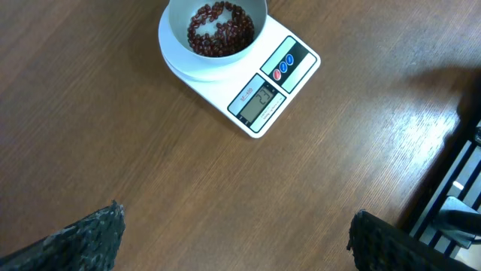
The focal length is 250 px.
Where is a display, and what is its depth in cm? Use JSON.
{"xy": [263, 97], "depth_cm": 34.3}
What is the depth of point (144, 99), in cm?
36.7
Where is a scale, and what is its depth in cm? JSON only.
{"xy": [251, 86], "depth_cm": 34.2}
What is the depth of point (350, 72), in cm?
36.2
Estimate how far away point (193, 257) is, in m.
0.331
